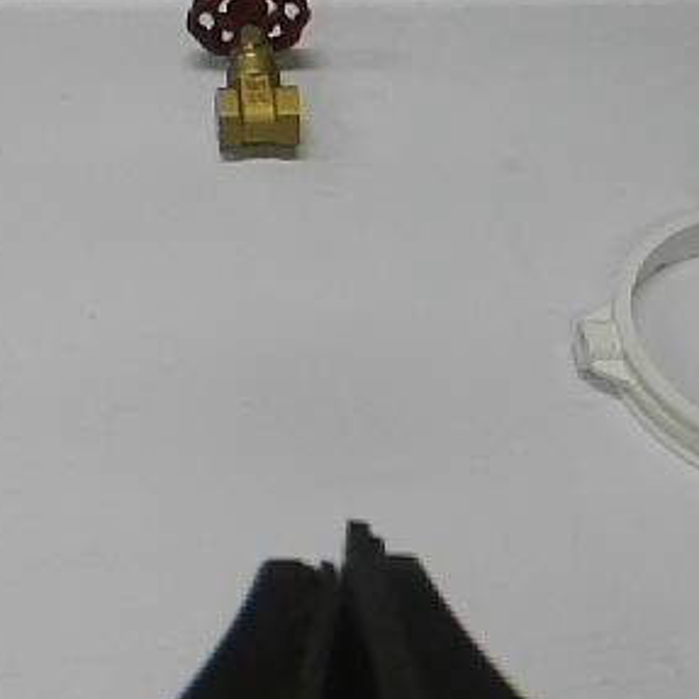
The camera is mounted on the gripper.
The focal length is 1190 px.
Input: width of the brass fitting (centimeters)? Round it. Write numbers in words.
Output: three centimetres
